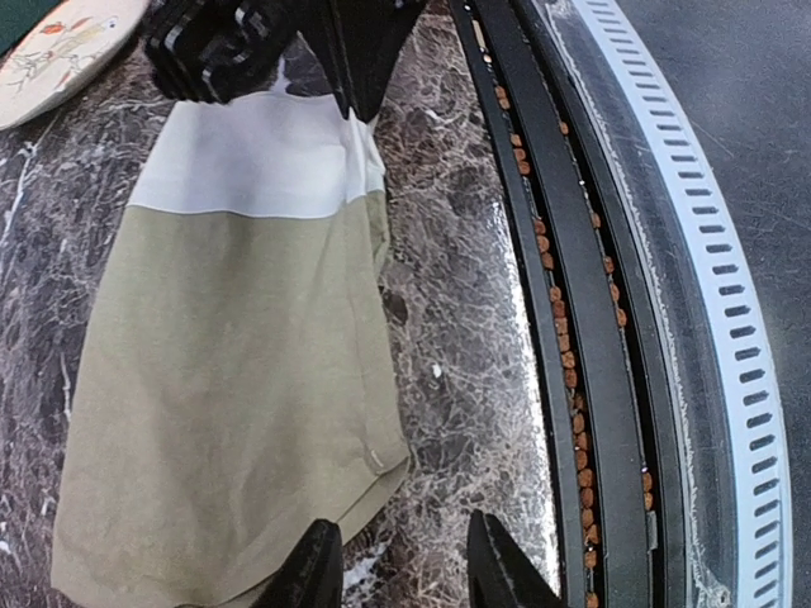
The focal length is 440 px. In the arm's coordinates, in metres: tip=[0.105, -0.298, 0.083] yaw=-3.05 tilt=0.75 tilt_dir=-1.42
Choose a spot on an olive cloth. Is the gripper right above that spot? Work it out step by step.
Olive cloth: at (235, 421)
Where the gripper would land: (415, 502)
Error right in the picture ~ -0.076 m
Error up in the picture ~ 0.032 m
Picture right, in the arm's axes = (cos(yaw), sin(yaw)) = (cos(-3.05), sin(-3.05)) = (-0.996, -0.091)
Picture up, in the arm's axes = (-sin(yaw), cos(yaw)) = (0.091, -0.996)
Move = error right * picture right + error up * picture up = -0.076 * (-0.996, -0.091) + 0.032 * (0.091, -0.996) = (0.079, -0.025) m
Goal = tip + move = (0.105, -0.298) + (0.079, -0.025) = (0.184, -0.323) m
Length of the move = sqrt(0.079**2 + (-0.025)**2) = 0.083 m
Lined up (within 0.02 m)? 0.083 >= 0.02, so no
